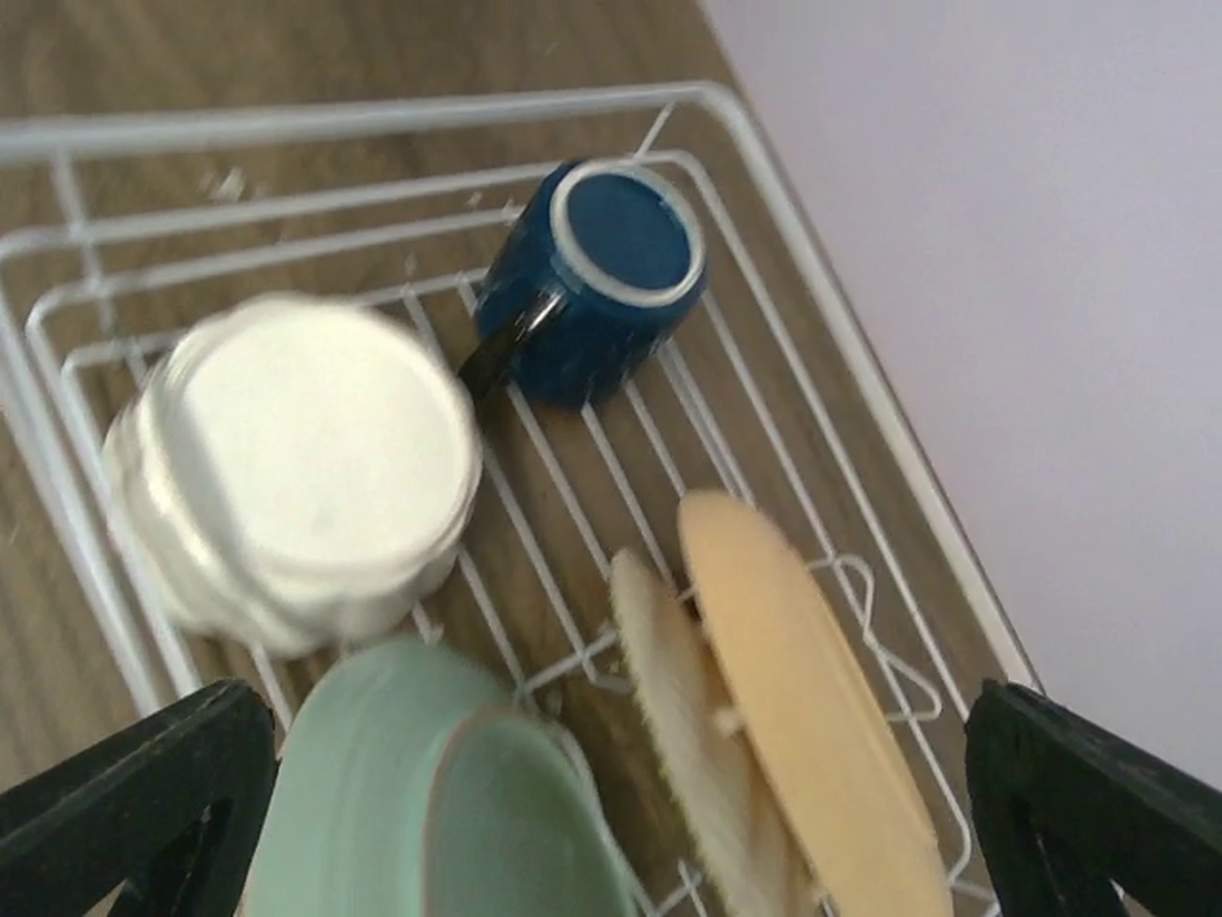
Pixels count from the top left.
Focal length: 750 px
object width the mug: 0.078 m
the mug max extent: 0.113 m
estimated depth of the cream-coloured plate @ <692, 736>: 0.215 m
nearest to cam (the mug|the orange-yellow plate @ <812, 698>): the orange-yellow plate
